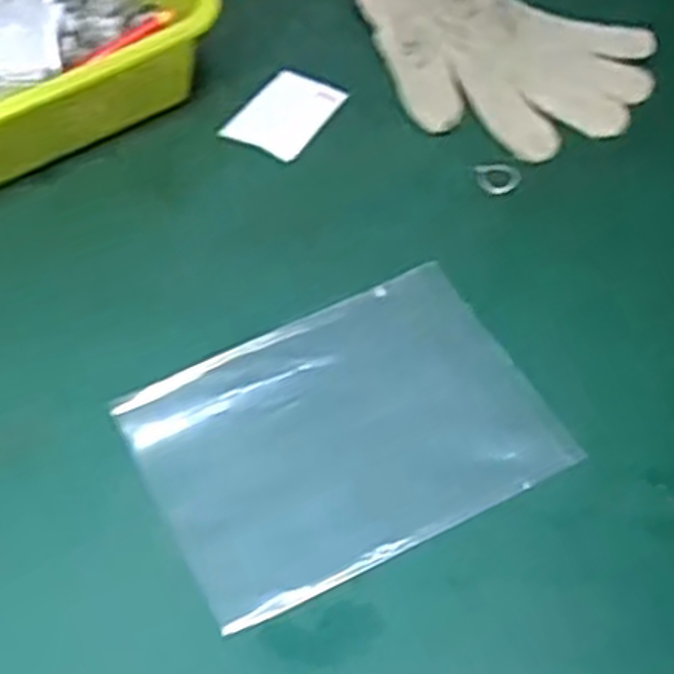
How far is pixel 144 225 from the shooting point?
0.600 meters

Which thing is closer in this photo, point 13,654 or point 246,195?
point 13,654

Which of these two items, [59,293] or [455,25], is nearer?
[59,293]

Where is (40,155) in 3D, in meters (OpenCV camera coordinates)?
(-0.181, -0.110, 0.608)

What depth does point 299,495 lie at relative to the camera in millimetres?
488

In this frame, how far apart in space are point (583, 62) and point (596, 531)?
356 mm

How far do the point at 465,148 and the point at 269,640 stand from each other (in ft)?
1.142

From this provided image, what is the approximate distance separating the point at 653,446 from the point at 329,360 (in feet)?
0.575

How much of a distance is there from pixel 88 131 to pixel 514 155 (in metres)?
0.267

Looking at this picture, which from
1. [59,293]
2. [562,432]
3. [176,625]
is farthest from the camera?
[59,293]

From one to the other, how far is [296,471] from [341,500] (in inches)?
1.12

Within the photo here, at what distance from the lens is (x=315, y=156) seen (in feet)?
2.085

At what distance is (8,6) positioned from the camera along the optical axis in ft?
2.055

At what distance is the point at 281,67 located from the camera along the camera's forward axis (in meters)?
0.691

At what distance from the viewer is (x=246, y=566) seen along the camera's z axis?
462mm

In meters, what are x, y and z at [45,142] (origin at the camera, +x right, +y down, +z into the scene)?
(-0.177, -0.116, 0.605)

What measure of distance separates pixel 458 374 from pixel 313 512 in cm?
10.9

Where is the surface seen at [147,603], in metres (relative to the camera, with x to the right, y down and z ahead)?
(-0.091, 0.127, 0.449)

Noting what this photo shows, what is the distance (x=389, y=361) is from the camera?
0.526 metres

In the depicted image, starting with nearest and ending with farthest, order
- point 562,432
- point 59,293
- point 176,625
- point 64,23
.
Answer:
point 176,625 < point 562,432 < point 59,293 < point 64,23

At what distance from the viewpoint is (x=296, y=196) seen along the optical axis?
2.052ft

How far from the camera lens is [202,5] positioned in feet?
2.013

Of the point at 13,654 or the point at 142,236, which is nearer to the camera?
the point at 13,654
